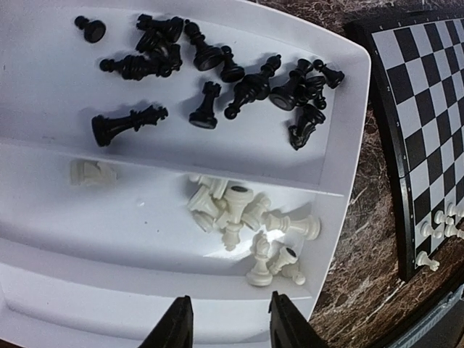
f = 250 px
Aligning the TCP with the chessboard at pixel (416,50) requires a shift to the right.
The distance separating the white pawn at pixel (258,277) from the fingertips is eighty-one millimetres.
Moving straight along its axis, the tool tip reaches the level of the white tray at pixel (97,260) after fifty-six millimetres.
To bring the jaws onto the chessboard at pixel (416,50) vertically in the wrist view, the gripper should travel one hundred twenty-eight millimetres up.
To grasp the white tray at pixel (97,260), the jaws have to slide left.
Along where the gripper points, the separation between its tips and the chessboard at pixel (416,50) is one hundred forty-two millimetres.
